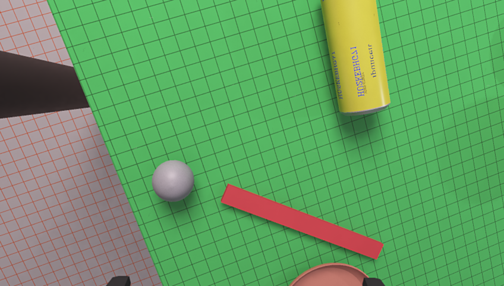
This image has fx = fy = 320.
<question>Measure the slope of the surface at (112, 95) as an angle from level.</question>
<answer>0°</answer>
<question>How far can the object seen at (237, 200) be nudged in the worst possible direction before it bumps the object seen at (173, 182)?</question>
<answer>39 mm</answer>
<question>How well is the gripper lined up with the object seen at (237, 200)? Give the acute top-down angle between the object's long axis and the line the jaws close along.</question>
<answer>23°</answer>
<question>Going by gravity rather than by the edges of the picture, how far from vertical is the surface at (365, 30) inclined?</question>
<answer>89°</answer>
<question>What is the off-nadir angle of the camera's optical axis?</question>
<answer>13°</answer>
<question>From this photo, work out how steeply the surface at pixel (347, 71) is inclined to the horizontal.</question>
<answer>51°</answer>
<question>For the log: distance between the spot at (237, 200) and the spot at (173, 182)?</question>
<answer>82 mm</answer>
